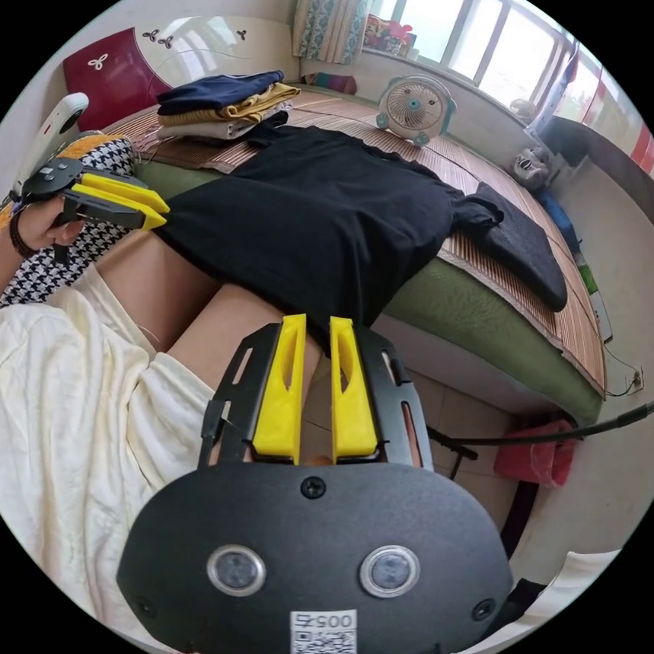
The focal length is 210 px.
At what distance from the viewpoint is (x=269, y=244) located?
247mm

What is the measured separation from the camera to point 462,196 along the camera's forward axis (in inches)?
18.69

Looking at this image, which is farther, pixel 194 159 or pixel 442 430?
pixel 442 430

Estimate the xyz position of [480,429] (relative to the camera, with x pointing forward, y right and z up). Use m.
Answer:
(0.822, 0.760, -0.503)

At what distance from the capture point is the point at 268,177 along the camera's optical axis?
1.327 feet

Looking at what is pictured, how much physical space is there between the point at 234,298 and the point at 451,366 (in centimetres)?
78.8

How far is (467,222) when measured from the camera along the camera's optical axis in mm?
387

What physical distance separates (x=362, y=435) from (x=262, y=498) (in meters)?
0.037

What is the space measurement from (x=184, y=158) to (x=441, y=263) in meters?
0.754

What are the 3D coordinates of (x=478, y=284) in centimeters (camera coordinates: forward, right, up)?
(38.1, 32.2, 9.0)

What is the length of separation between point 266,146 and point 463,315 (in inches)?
26.24

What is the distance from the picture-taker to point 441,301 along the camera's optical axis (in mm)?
413

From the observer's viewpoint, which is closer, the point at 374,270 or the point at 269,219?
the point at 269,219

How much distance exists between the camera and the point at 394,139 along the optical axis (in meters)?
0.681

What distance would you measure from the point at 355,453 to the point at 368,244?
286mm

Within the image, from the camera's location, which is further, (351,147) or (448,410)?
(448,410)

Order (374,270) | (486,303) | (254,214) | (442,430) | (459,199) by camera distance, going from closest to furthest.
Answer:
(254,214) < (374,270) < (486,303) < (459,199) < (442,430)

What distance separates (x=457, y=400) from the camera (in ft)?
2.833

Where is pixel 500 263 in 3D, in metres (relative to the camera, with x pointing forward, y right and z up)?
(0.420, 0.440, 0.158)

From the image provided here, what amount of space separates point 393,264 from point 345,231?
89mm

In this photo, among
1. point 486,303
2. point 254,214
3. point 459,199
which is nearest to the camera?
point 254,214

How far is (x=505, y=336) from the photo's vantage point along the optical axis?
15.66 inches

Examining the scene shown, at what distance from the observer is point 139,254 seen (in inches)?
8.79
